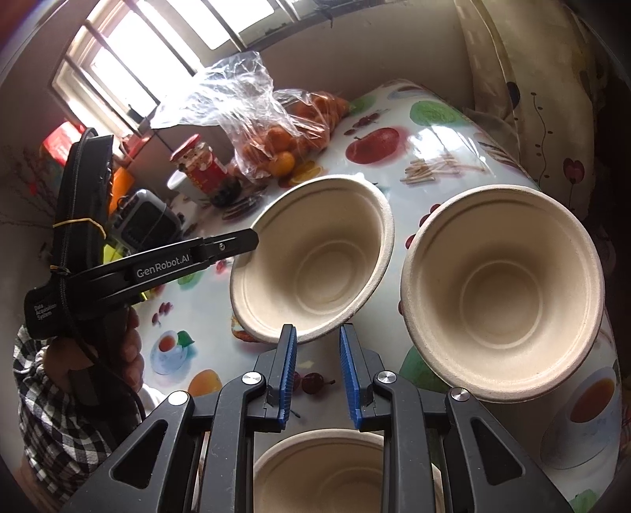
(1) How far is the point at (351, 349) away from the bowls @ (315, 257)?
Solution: 12.3 centimeters
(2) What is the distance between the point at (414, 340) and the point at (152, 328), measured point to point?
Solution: 40.0 centimeters
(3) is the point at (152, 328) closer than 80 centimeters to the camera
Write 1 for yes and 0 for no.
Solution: 1
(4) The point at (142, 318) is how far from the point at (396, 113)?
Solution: 57.1 centimeters
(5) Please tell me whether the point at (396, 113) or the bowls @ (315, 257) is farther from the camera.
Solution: the point at (396, 113)
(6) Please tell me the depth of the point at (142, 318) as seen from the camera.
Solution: 37.5 centimeters
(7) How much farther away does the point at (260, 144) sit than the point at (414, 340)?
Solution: 21.5 centimeters
